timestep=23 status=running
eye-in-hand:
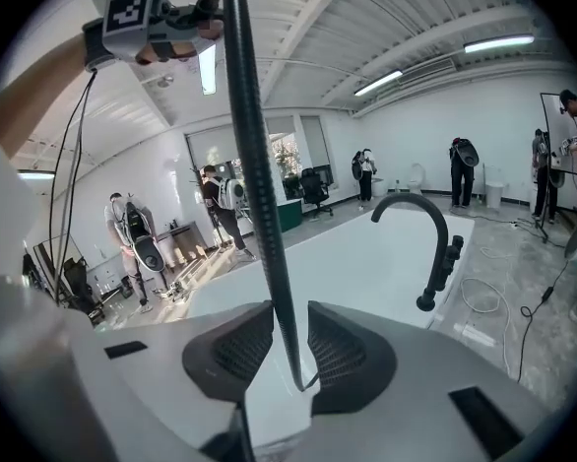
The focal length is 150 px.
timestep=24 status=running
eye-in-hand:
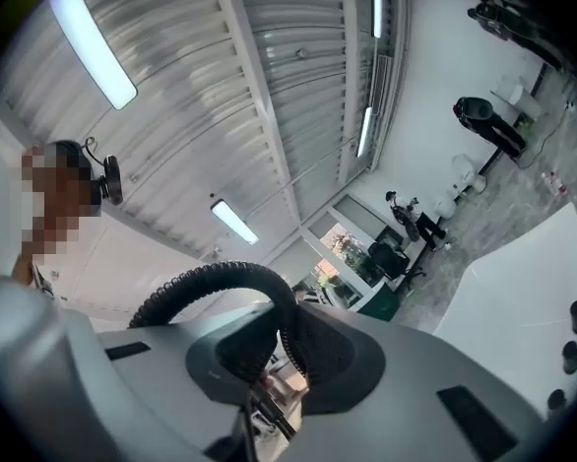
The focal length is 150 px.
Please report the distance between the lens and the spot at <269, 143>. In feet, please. Roughly 5.7 ft.
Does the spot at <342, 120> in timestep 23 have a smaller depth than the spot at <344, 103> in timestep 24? Nope.
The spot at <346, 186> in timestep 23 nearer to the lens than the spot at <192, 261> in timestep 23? Nope.
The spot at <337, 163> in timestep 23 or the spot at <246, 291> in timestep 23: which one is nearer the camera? The spot at <246, 291> in timestep 23.
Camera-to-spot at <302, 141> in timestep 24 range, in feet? Roughly 7.0 ft.
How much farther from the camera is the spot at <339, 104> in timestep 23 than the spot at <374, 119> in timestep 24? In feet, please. 1.7 ft.
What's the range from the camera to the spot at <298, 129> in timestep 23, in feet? Roughly 10.8 ft.
